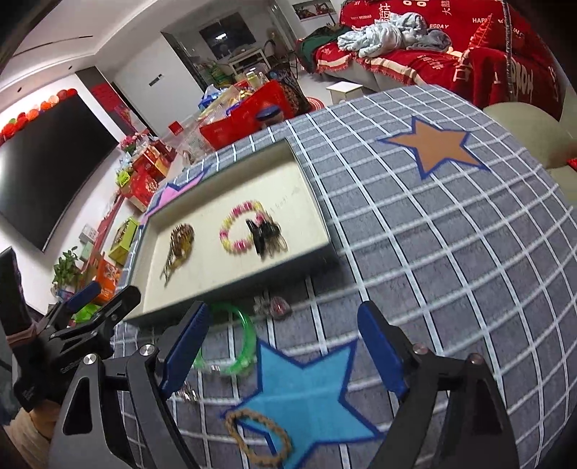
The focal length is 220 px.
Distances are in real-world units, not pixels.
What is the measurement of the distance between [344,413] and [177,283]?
248mm

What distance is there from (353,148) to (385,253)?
0.572ft

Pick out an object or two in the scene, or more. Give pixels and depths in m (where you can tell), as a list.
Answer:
- green bangle (234, 343)
- grey checked bench (451, 253): 0.152 m
- braided tan bracelet (258, 437)

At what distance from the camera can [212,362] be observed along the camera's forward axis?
0.189m

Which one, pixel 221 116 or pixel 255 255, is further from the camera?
pixel 221 116

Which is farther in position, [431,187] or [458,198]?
[431,187]

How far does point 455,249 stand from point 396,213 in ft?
0.229

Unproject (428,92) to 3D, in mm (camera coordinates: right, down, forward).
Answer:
(299, -316, 294)

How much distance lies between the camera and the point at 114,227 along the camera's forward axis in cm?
162.6

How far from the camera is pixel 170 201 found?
347 millimetres

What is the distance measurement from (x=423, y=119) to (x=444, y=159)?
0.365 feet

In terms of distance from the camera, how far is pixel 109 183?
196.9 cm

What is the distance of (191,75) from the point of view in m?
3.188

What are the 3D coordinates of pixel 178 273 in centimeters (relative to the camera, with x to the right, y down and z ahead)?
(-14.3, 3.6, 28.0)

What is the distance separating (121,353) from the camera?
0.248 metres

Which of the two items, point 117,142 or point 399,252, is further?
point 117,142

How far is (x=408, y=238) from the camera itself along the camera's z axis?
0.178 metres

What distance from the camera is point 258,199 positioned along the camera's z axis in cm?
29.1
